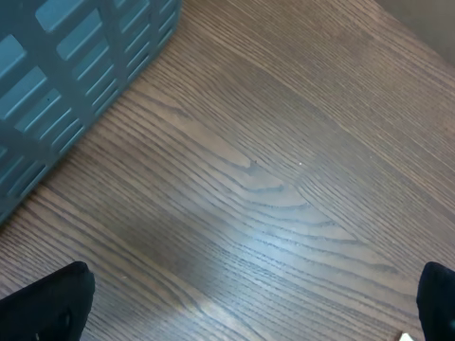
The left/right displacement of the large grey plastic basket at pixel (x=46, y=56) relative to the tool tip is 0.084 m left.
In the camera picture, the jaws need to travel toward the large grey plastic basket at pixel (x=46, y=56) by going up.
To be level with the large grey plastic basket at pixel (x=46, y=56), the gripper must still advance 0.064 m.
